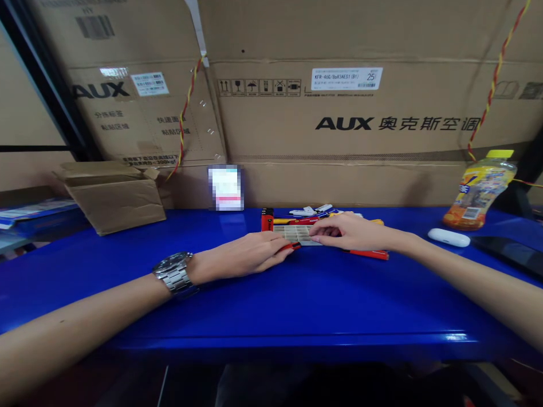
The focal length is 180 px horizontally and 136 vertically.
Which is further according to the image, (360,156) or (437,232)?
(360,156)

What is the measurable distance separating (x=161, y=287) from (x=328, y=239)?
0.727 ft

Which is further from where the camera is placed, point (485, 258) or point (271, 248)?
point (485, 258)

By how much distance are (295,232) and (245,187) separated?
0.233 m

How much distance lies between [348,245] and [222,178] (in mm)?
406

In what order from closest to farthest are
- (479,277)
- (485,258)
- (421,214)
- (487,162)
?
(479,277)
(485,258)
(487,162)
(421,214)

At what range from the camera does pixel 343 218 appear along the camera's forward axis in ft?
0.848

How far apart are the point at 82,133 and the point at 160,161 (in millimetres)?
175

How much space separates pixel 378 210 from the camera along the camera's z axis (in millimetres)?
515

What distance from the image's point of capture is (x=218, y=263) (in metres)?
0.224

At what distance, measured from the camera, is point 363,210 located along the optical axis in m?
0.523

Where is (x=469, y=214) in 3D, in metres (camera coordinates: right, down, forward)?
(0.425, 0.031, 0.352)

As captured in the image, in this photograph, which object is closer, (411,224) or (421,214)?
(411,224)

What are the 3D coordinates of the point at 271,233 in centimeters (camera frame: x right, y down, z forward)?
(0.1, 6.3, 27.9)

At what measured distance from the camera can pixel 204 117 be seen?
1.373 ft

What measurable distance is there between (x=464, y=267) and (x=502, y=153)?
337mm

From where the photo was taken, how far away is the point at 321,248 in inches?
11.52

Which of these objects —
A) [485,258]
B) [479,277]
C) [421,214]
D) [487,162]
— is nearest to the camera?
[479,277]

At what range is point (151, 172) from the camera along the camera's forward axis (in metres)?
0.447

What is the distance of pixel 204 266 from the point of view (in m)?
0.222

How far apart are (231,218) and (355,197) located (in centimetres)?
37.8

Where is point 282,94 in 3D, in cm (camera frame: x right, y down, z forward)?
(2.5, -32.2, 39.1)

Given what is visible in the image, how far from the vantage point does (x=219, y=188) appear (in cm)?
52.4
